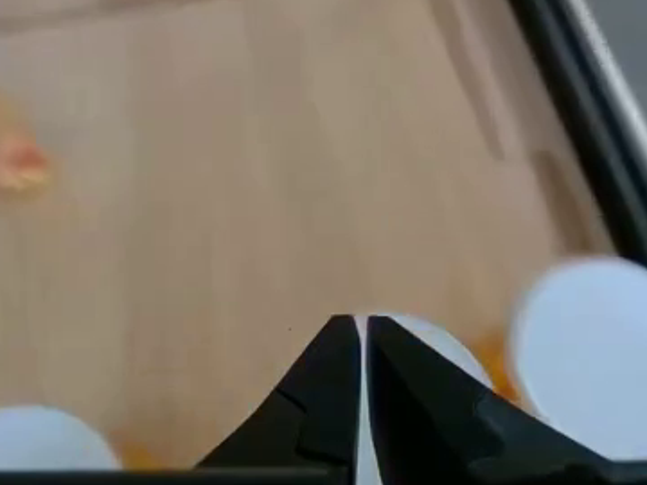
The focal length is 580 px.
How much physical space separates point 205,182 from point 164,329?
0.181 feet

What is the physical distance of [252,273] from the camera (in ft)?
0.653

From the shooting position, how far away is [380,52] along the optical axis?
236 mm

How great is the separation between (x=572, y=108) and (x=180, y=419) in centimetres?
22.2

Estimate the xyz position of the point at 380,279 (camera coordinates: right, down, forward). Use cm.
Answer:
(1.9, 1.3, 20.0)

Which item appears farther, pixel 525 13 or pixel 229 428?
pixel 525 13

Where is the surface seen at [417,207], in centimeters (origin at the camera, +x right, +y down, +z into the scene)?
(3.4, -1.3, 21.1)

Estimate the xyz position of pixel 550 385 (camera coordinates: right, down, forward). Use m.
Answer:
(0.048, 0.030, 0.124)

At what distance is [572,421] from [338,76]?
0.516 feet

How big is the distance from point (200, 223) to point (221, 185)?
16mm

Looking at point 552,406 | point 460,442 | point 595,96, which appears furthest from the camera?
point 595,96

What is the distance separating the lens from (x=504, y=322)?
0.197 metres

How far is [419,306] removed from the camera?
0.648 ft

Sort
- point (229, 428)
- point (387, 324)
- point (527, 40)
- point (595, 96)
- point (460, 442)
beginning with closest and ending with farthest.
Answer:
point (460, 442) → point (387, 324) → point (229, 428) → point (595, 96) → point (527, 40)

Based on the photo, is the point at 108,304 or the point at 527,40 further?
the point at 527,40

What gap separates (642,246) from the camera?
244 millimetres

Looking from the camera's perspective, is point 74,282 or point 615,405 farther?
point 74,282

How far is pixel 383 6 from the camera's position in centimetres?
24.6

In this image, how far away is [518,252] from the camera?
0.678ft

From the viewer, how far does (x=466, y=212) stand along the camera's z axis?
0.694 feet

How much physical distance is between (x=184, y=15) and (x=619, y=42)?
1.351 m

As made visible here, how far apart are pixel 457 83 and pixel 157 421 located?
6.57 inches

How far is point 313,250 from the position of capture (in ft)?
0.666
